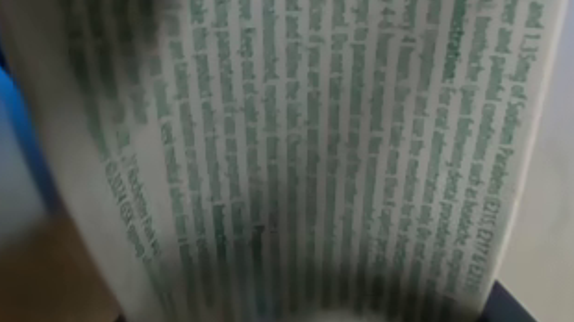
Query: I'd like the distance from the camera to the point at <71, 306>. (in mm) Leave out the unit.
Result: 170
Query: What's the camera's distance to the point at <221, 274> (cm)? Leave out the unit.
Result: 7.4
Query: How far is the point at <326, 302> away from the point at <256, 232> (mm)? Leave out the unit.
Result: 13
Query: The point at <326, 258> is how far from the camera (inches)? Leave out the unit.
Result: 2.9
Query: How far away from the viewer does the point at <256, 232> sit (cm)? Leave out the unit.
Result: 7.2
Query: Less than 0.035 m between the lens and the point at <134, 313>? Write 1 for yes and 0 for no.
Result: 0
